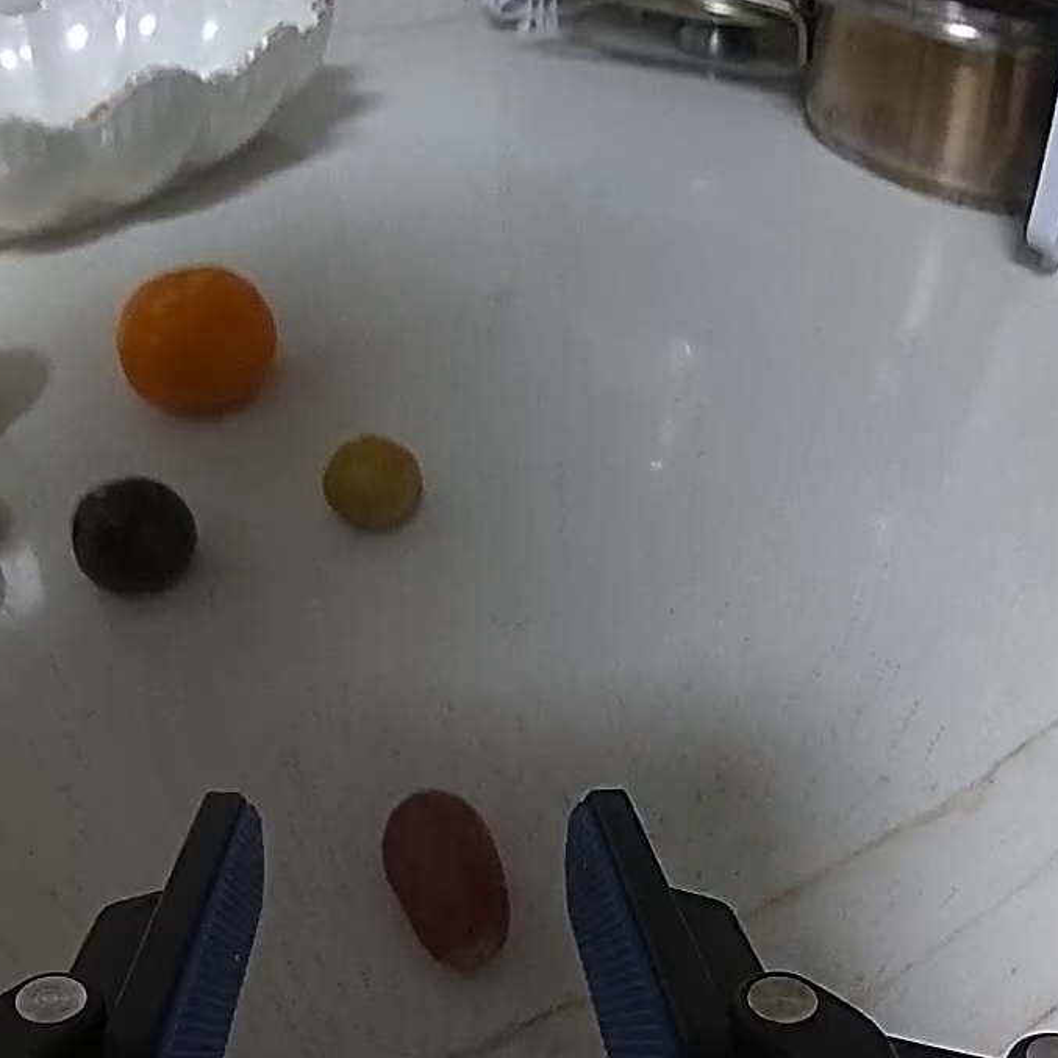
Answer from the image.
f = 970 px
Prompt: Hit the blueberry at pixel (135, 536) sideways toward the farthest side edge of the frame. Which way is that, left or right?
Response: right

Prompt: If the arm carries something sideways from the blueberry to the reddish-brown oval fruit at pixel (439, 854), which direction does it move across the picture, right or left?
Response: right

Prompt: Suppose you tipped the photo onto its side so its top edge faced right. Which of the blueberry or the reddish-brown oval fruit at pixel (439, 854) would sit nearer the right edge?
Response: the blueberry

